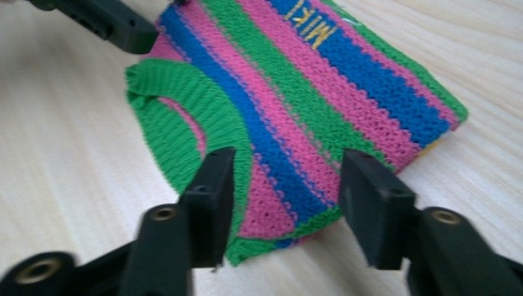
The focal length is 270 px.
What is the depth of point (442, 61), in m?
0.143
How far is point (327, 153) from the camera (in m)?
0.119
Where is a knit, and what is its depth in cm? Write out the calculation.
Pixel: (268, 78)
Edges: (167, 179), (364, 27)
Size in the image = sqrt((364 - 167)**2 + (179 - 27)**2) = 249 px
True size ~ 13.1 cm
Distance from the camera = focal length * true size / size in the image = 270 * 13.1 / 249 = 14.2 cm
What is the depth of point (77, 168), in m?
0.171
